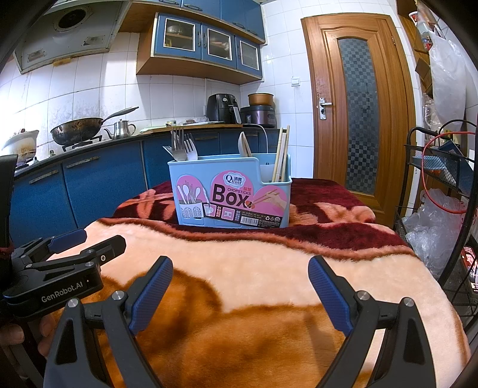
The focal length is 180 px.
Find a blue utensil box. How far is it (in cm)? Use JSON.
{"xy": [218, 190], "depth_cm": 26.6}
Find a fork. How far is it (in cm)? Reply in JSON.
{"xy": [179, 155], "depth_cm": 30.3}
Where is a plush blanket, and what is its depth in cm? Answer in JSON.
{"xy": [239, 317], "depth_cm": 13.3}
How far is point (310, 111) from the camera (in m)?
1.314
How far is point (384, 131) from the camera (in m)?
0.937
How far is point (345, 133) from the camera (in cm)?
113.1
